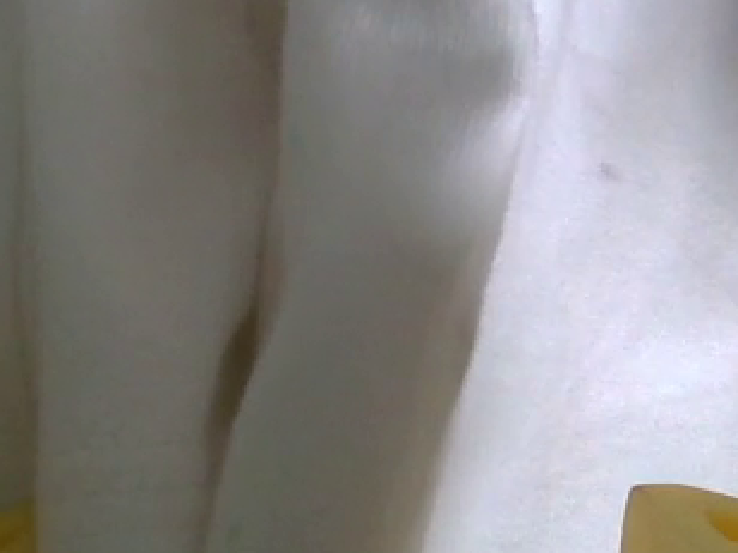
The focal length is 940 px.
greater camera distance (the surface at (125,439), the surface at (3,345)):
surface at (3,345)
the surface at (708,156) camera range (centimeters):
14.5
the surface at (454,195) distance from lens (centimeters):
7.9
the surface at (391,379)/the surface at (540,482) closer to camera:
surface at (391,379)
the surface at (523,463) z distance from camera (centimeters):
12.1
